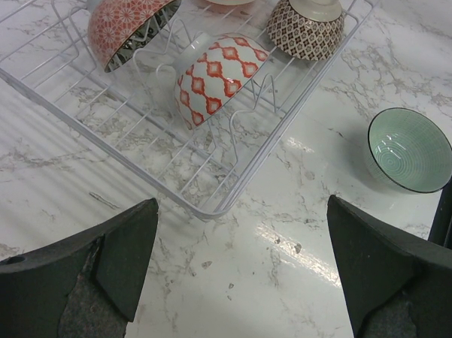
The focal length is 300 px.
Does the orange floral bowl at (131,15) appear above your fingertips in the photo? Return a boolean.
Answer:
True.
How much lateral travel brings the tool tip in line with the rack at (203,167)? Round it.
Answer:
Left 5 centimetres.
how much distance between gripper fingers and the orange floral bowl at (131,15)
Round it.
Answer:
About 23 centimetres.
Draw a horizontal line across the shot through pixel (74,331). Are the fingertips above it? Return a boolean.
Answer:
True.
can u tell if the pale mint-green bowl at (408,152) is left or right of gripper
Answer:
Right.
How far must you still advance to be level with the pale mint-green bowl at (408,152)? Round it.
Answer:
About 18 centimetres.
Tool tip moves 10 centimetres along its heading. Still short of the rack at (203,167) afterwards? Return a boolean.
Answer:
True
